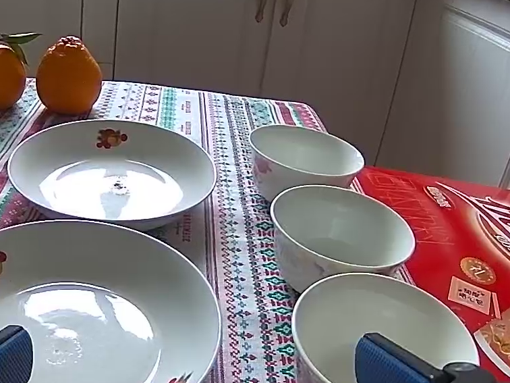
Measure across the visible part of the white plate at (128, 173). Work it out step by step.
Real size ≈ 18.0 cm
Edge pixels: (11, 156), (212, 186)
Size in pixels = sqrt((212 - 11)^2 + (186 - 156)^2) = 203 px
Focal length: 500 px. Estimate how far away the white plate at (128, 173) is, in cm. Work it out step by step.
Distance from the camera = focal length * real size / size in pixels = 500 * 18.0 / 203 = 44.3 cm
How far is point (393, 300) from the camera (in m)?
0.294
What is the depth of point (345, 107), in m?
1.298
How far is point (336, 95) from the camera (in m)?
1.278
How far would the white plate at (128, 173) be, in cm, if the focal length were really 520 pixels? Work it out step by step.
Distance from the camera = focal length * real size / size in pixels = 520 * 18.0 / 203 = 46.1 cm
